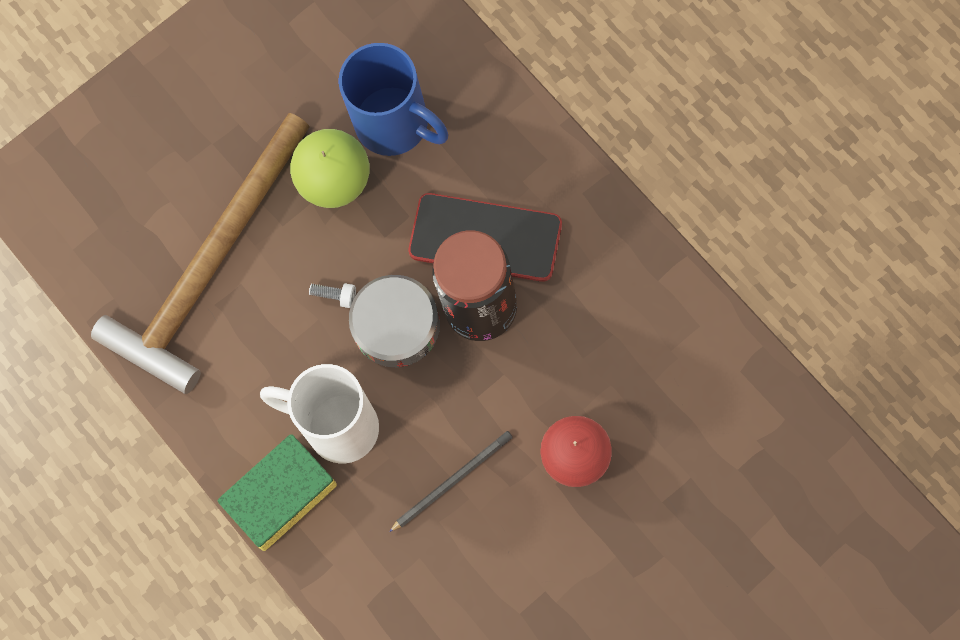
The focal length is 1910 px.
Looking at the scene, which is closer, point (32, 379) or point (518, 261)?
point (518, 261)

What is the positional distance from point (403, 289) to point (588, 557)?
0.31 meters

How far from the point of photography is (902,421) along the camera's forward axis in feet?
8.24

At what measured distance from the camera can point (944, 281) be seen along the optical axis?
2.56 meters

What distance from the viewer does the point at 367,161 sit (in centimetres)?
184.9

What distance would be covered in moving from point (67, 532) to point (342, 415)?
0.87 metres

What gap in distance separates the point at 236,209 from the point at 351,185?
0.12 m

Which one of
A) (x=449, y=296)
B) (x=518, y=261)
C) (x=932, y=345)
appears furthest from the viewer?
(x=932, y=345)

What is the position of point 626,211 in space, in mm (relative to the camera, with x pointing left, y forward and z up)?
(-143, 1860, 106)

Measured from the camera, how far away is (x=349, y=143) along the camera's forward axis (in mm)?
1834

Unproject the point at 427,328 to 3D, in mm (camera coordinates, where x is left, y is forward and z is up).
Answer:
(50, 1807, -8)

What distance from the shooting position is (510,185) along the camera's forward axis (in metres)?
1.88

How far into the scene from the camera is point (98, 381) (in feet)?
8.56

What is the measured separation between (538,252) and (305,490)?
1.054 feet

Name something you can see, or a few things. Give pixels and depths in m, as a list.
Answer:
- mug [329,412]: 1.824 m
- bolt [335,293]: 1.843 m

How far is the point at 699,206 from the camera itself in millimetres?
2613

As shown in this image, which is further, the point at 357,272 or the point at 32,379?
the point at 32,379

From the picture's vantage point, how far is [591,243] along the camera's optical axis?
1.85 meters
